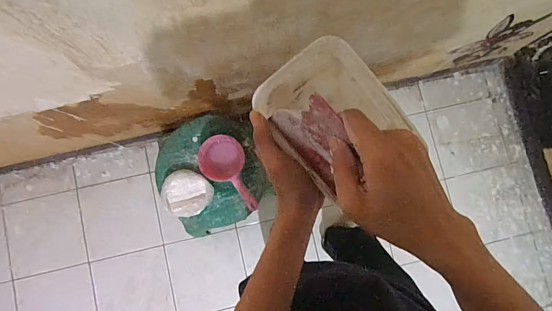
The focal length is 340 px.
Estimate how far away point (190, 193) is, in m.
1.087
